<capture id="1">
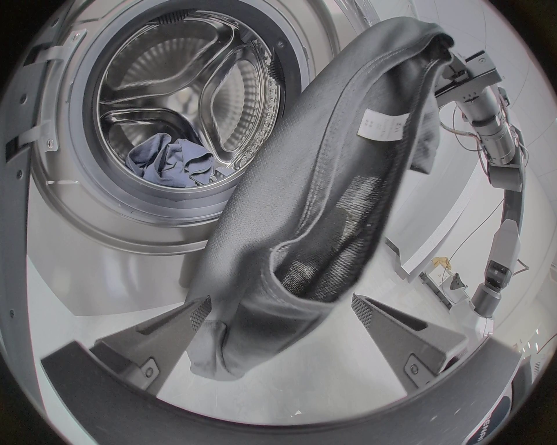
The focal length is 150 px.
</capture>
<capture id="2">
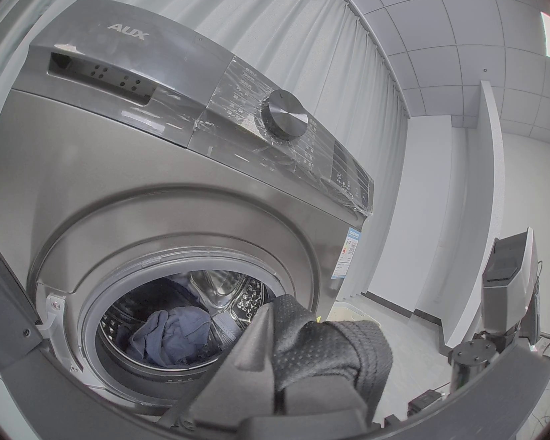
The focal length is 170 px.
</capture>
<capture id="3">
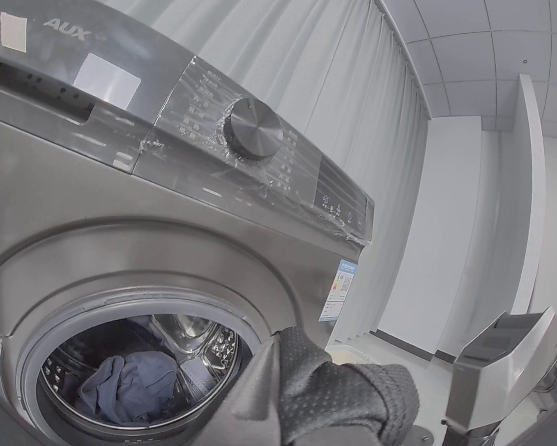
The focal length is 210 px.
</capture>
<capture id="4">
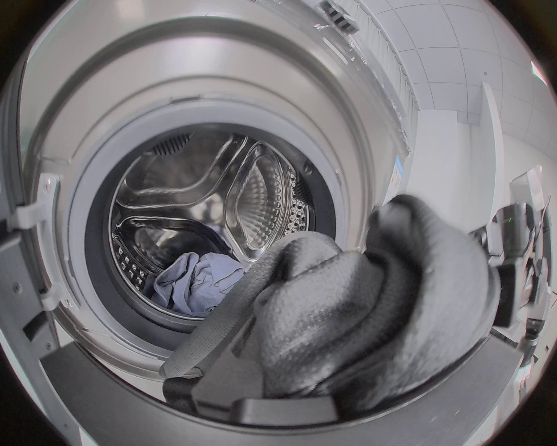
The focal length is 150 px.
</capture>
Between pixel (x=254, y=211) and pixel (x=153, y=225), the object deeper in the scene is pixel (x=254, y=211).
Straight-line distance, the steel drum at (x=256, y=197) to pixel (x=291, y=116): 0.343 m.
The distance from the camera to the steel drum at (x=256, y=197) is 0.453 m.
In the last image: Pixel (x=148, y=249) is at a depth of 0.338 m.
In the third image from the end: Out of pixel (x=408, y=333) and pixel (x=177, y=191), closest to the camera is pixel (x=177, y=191).
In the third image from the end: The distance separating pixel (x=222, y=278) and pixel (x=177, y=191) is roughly 0.466 m.
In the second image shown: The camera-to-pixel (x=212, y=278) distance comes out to 0.518 m.
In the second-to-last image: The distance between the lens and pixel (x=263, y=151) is 0.192 m.
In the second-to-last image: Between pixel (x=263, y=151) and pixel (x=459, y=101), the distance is 3.207 m.
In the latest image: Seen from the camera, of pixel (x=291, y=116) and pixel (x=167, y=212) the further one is pixel (x=167, y=212).
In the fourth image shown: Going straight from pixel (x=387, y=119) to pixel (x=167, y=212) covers 0.493 m.
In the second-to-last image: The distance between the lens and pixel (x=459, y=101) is 1.925 m.
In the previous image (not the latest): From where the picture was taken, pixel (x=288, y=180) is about 0.232 m away.
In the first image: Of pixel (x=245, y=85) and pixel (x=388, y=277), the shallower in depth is pixel (x=245, y=85).
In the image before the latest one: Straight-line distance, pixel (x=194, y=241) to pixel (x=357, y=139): 1.370 m.
